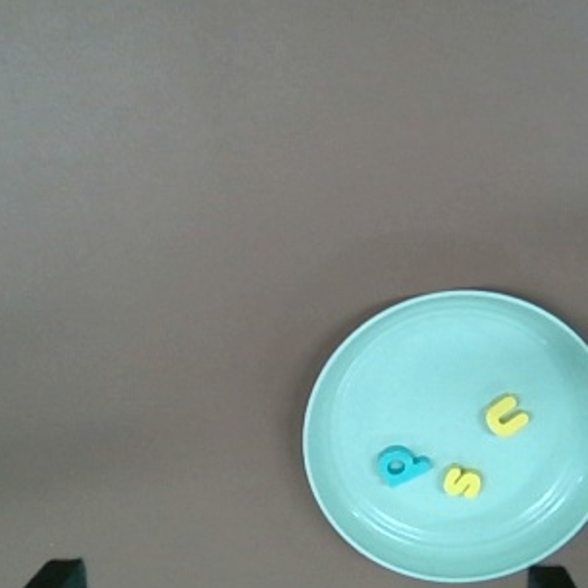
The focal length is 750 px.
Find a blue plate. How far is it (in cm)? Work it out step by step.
Position in the image: (417, 374)
Opposite edges: (460, 292), (460, 581)
Span in pixels = 581 - 292 = 289 px
Real span ≈ 19.4 cm
Depth = focal length · real span / span in pixels = 750 · 19.4 / 289 = 50.3 cm
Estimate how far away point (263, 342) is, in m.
0.478
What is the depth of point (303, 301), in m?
0.471
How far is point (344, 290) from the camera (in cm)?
46.9
